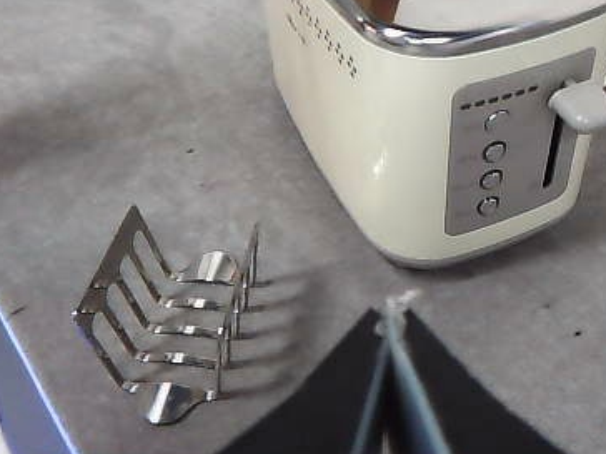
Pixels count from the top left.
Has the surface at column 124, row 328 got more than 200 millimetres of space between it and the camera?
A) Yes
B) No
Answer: A)
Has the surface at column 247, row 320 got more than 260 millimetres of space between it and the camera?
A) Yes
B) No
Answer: A)
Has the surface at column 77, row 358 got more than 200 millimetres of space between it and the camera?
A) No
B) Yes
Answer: B)
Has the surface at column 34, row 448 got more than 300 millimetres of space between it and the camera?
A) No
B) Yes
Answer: B)
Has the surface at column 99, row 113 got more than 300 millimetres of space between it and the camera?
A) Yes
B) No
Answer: A)
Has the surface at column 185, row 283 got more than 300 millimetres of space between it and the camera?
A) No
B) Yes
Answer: B)
